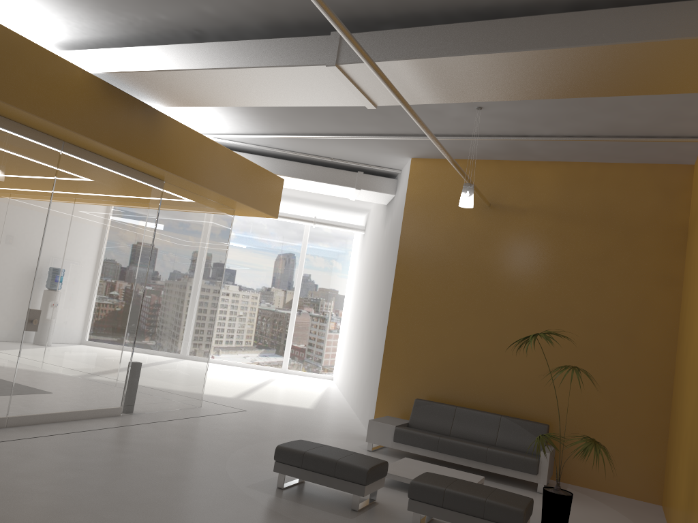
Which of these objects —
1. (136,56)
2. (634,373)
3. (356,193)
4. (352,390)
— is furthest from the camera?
(352,390)

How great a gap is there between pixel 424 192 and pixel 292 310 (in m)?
8.64

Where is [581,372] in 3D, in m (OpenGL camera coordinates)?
(3.20, -1.53, -8.32)

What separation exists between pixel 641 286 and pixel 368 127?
4343 millimetres

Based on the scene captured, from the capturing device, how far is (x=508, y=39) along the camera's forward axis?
16.1ft

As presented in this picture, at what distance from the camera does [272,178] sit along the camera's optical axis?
10128mm

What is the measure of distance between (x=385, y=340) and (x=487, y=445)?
92.5 inches

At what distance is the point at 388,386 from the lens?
942cm

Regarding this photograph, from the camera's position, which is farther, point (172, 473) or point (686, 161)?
point (686, 161)

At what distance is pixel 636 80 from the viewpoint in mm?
5074

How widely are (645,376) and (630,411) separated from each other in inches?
20.1

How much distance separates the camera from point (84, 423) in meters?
7.44

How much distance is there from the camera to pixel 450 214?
9.43 metres

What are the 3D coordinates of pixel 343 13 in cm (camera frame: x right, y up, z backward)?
(-5, 228, -557)

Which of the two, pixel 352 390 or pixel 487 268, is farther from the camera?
pixel 352 390

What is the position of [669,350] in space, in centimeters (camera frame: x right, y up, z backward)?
(420, -117, -794)

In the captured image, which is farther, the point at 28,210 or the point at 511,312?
the point at 511,312

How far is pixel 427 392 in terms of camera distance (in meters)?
9.15

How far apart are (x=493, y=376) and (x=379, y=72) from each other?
210 inches

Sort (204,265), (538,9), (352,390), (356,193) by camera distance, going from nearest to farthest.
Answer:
(538,9) → (204,265) → (356,193) → (352,390)

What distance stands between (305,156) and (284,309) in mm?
7490

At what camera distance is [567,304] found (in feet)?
28.0

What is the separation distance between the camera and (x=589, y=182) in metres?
8.66
